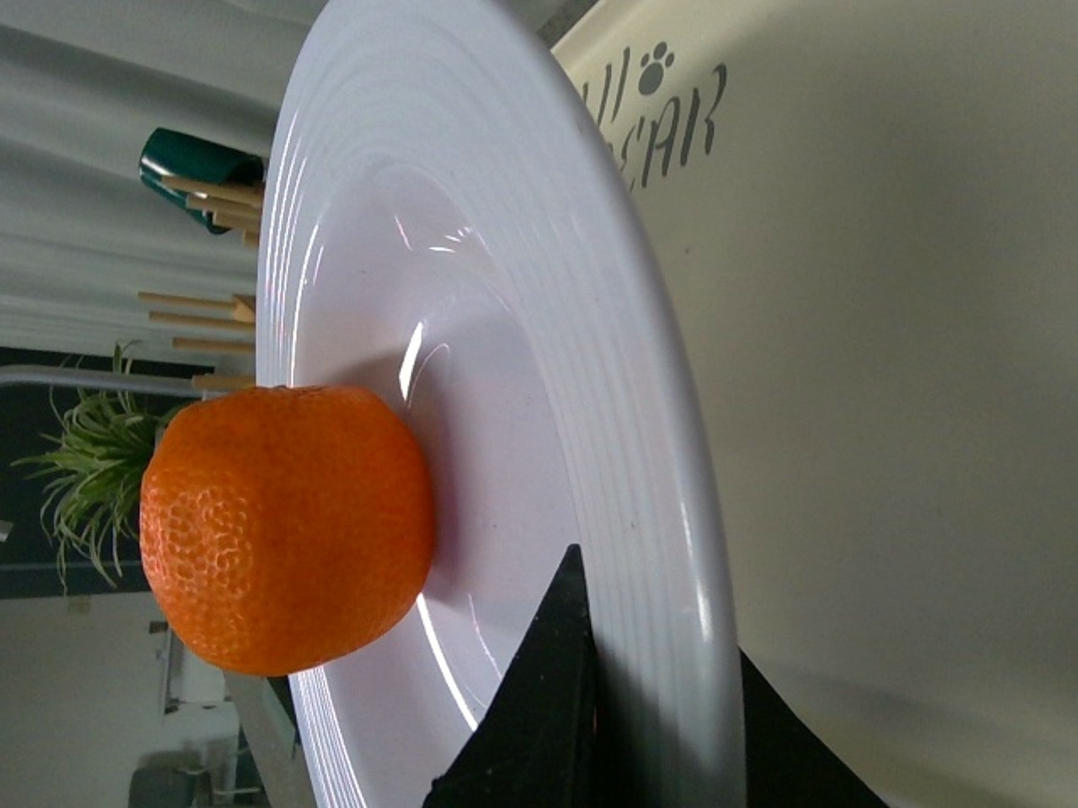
**Width of the orange please.
A: 0.036 m
B: 0.063 m**
B

**Can you tell how far the orange is from the camera?
A: 0.136 m
B: 0.198 m**
A

